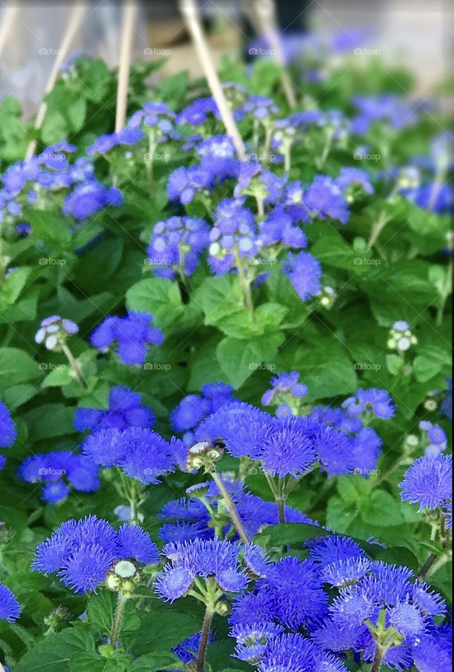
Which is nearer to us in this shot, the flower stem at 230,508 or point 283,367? That would be the flower stem at 230,508.
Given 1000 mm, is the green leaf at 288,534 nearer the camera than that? yes
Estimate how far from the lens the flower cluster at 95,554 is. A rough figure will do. Somewhere near 471 mm.
